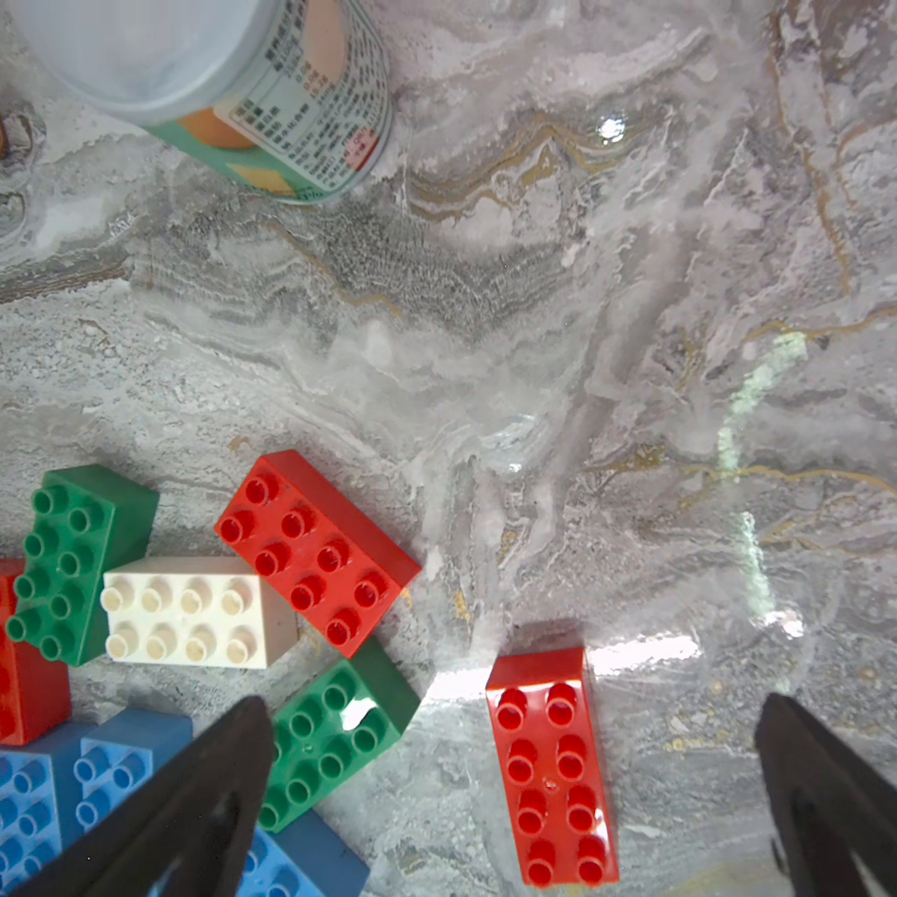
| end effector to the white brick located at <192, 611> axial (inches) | 3 |
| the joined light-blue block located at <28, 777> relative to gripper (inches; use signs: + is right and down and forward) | -7, 4, 2 |
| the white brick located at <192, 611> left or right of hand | left |
